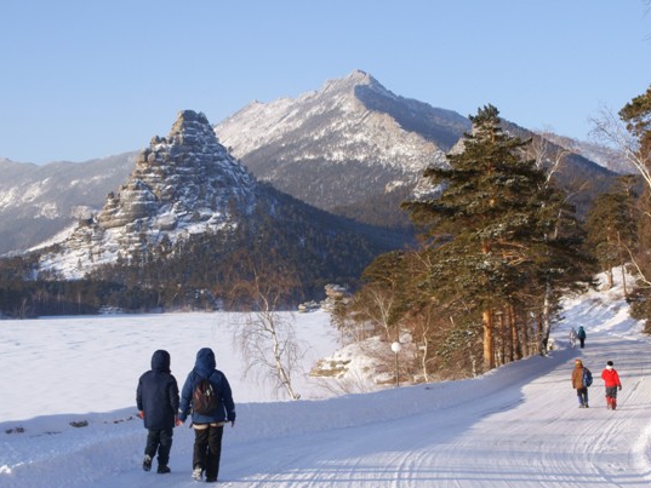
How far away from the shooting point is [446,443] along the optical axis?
13.9m

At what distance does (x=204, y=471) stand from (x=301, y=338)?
189ft

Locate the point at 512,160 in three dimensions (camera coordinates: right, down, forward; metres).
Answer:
(7.45, -3.33, 30.34)

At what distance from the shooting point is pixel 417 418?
19154 millimetres

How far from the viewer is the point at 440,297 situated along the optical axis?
97.8ft

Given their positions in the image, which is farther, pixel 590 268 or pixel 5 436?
pixel 590 268

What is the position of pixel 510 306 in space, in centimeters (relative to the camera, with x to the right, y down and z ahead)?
(797, 273, 3245)

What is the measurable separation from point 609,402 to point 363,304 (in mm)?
23576

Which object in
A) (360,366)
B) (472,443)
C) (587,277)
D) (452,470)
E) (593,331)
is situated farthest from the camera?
(593,331)

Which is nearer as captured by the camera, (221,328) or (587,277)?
(587,277)

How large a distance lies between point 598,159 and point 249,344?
1794 centimetres

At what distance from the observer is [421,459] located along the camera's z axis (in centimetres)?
1183

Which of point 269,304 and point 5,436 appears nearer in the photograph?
point 5,436

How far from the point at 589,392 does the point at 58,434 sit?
19729 mm

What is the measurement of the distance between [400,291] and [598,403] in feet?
56.0

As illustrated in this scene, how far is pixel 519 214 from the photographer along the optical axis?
28.6 m

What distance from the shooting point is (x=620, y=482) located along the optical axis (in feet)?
35.2

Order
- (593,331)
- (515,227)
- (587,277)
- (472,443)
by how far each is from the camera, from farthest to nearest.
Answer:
(593,331), (587,277), (515,227), (472,443)

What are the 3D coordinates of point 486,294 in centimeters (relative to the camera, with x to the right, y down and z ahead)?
(598, 190, 2797)

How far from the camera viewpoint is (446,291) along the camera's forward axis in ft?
96.2

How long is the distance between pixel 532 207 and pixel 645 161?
15.5m

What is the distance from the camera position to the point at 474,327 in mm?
33471

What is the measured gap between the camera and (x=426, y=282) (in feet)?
101
